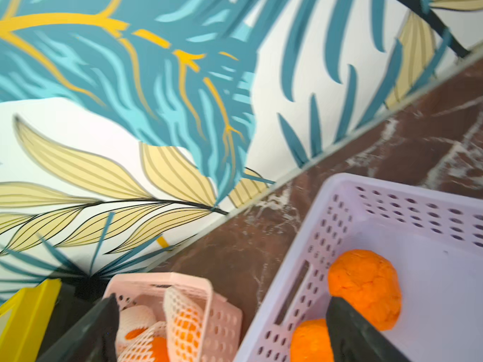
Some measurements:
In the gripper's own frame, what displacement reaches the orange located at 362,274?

0.127 m to the right / 0.085 m down / 0.093 m forward

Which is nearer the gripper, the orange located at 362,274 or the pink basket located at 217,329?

the orange

